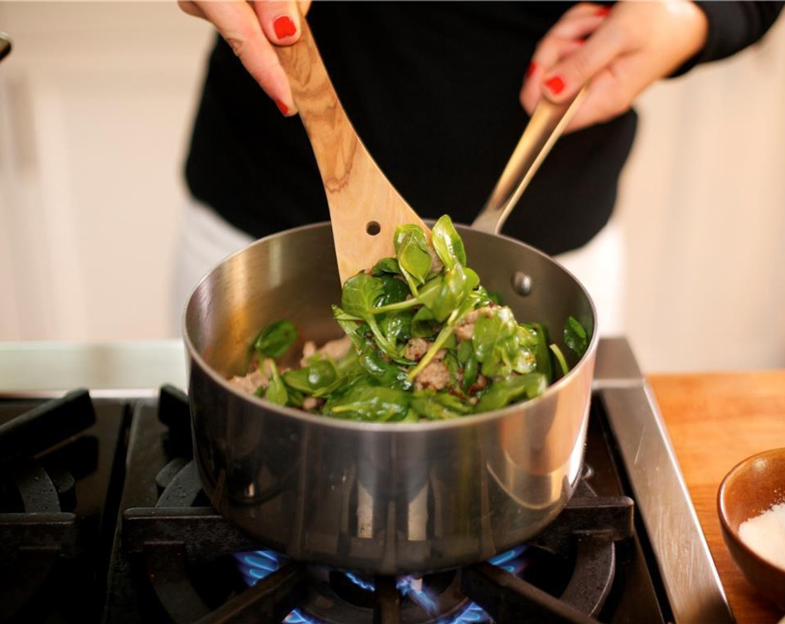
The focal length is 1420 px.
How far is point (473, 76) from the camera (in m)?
1.064
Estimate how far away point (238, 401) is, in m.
0.665
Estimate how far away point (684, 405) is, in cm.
89.5
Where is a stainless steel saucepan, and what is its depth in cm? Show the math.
Location: (388, 462)
Edge pixels: (195, 458), (592, 355)
Apparent span = sqrt((592 - 195)**2 + (458 - 355)**2) = 410 px
Real span ~ 19.7 cm
Depth = focal length * real span / apparent span = 1420 * 19.7 / 410 = 68.2 cm
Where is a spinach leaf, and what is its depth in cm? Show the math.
Location: (371, 404)
Edge pixels: (325, 406), (410, 402)
Apparent span = sqrt((410 - 325)**2 + (406 - 402)**2) = 85 px
Real span ~ 4.4 cm
Depth = focal length * real span / apparent span = 1420 * 4.4 / 85 = 73.5 cm
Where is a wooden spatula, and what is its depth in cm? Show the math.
Location: (344, 165)
Edge pixels: (301, 22), (379, 257)
Apparent span = sqrt((379 - 301)**2 + (257 - 22)**2) = 248 px
Real span ~ 14.4 cm
Depth = focal length * real span / apparent span = 1420 * 14.4 / 248 = 82.5 cm
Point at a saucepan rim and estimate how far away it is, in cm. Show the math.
Location: (388, 427)
Edge pixels: (188, 355), (586, 364)
Apparent span = sqrt((586 - 188)**2 + (364 - 355)**2) = 398 px
Real span ~ 18.2 cm
Depth = focal length * real span / apparent span = 1420 * 18.2 / 398 = 64.9 cm
